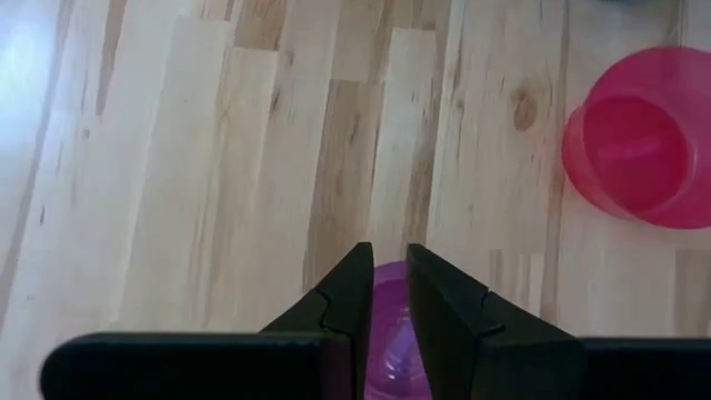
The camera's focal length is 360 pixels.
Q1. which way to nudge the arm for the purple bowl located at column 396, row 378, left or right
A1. Right

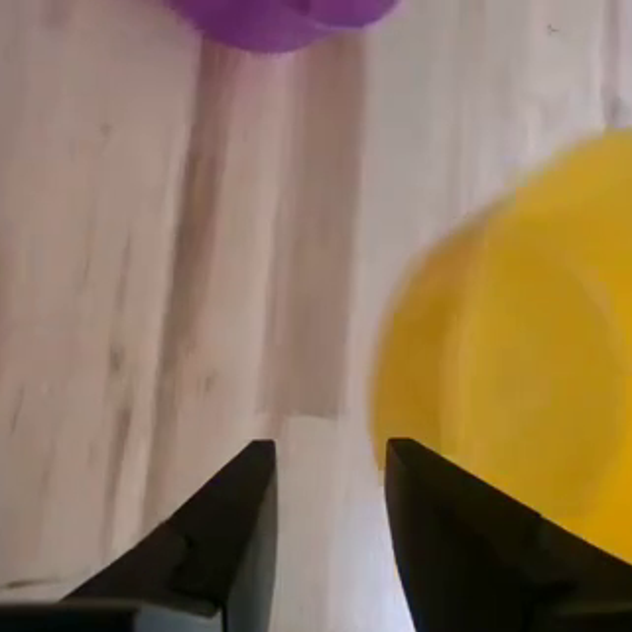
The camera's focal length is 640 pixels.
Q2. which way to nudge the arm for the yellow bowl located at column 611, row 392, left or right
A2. Right

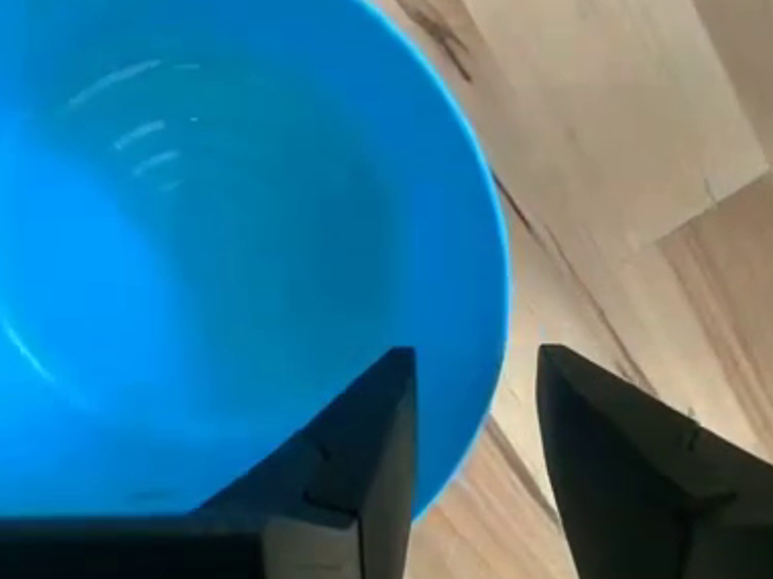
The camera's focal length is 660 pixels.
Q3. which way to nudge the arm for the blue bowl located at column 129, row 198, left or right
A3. Left

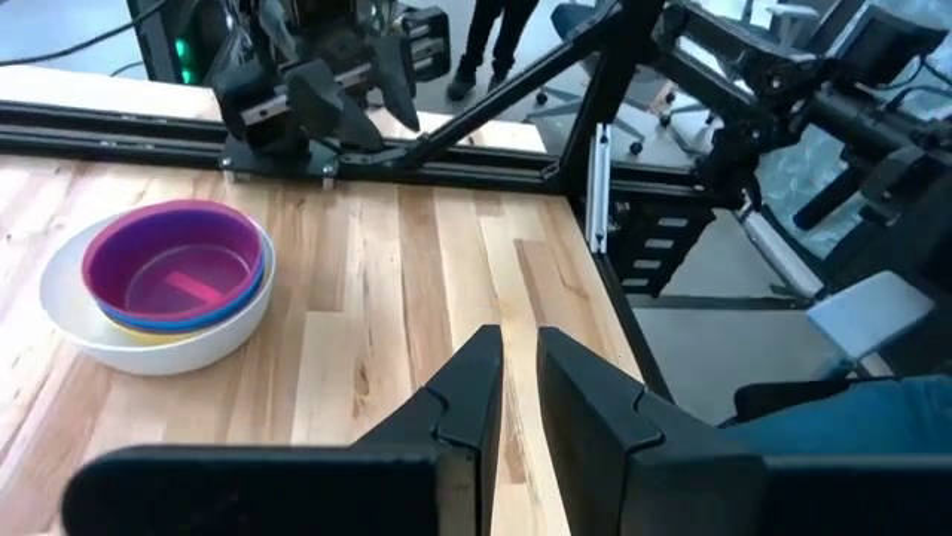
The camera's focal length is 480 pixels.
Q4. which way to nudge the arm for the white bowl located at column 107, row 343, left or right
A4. Left

